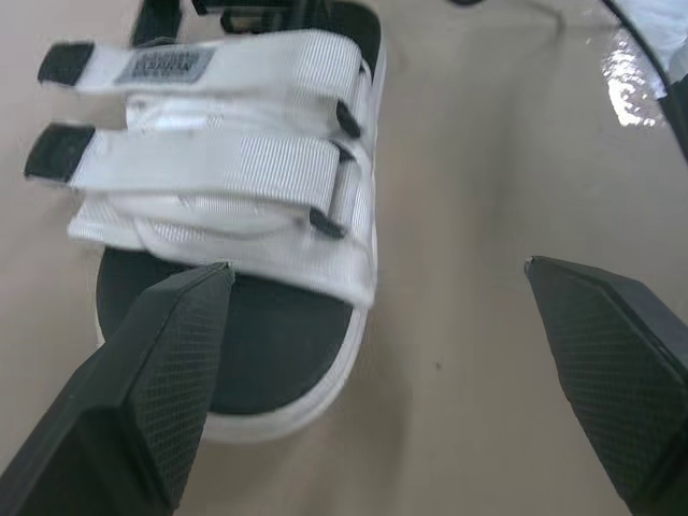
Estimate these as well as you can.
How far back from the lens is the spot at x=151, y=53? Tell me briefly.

Somewhere near 16.1cm.

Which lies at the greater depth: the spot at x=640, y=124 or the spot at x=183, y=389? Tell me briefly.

The spot at x=640, y=124 is further.

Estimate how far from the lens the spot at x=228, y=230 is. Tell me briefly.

Its depth is about 12.7cm.

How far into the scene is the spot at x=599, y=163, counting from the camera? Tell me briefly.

Estimated at 20.7cm.

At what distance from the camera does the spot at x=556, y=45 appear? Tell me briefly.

Depth: 24.7cm.

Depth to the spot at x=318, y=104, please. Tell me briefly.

Roughly 14.1cm from the viewpoint.

